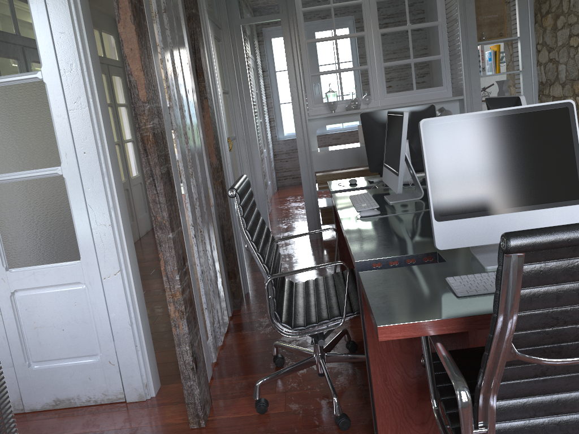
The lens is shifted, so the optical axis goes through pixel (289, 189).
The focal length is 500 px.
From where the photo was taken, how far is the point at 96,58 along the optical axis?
7.48ft

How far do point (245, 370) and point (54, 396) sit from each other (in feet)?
3.09

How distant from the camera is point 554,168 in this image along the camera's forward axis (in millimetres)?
1561

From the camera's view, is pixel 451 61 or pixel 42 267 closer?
pixel 42 267

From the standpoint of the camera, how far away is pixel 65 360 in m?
2.45

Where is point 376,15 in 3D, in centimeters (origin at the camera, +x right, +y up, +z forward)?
(86, 172, 497)

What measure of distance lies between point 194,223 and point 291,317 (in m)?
0.79

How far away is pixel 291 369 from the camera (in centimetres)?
227

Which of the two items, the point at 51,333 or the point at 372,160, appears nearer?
the point at 51,333

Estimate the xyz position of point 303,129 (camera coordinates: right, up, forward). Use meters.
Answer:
(0.13, 0.57, 4.80)

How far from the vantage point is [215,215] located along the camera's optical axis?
3.21m

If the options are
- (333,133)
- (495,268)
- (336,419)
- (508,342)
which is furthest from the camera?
(333,133)

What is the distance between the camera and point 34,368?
8.03 feet

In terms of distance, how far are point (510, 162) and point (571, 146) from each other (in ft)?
0.63

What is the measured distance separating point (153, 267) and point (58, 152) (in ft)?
8.66

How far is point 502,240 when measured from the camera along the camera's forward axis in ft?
3.11

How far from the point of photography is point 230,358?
2.76 m

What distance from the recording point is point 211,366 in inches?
102

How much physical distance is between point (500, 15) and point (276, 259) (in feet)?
12.3

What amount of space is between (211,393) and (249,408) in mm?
257

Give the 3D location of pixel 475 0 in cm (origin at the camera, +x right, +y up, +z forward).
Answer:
(176, 178, 473)

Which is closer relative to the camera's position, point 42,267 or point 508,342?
point 508,342

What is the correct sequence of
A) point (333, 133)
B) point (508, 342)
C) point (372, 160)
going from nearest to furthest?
point (508, 342) → point (372, 160) → point (333, 133)
